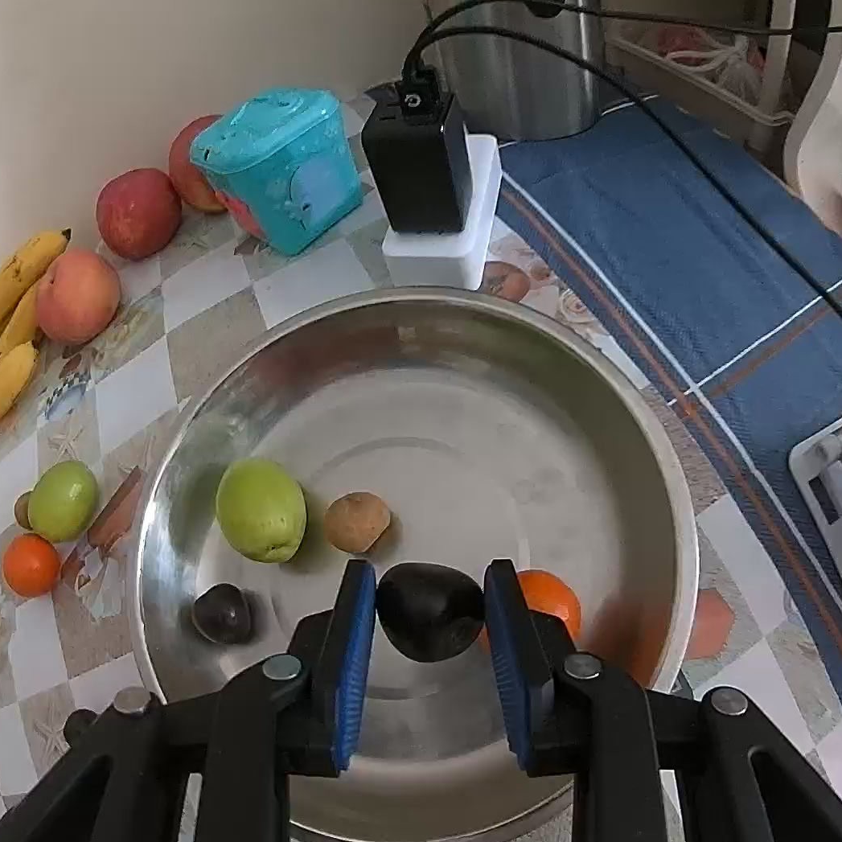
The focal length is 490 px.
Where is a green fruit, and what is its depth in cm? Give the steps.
Location: (258, 499)
Opposite edges: (260, 457), (260, 561)
Size in the image = 561 - 457 = 104 px
Actual size: about 4.3 cm
Depth = focal length * actual size / size in the image = 490 * 4.3 / 104 = 20.3 cm
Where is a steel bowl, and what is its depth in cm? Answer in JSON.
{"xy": [499, 437], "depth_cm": 21.2}
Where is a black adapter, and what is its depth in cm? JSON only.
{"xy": [415, 133], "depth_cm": 17.5}
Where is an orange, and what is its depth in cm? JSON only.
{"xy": [30, 564], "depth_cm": 20.9}
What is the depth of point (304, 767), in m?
0.064
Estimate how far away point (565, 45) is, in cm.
23.6
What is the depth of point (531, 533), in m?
0.195
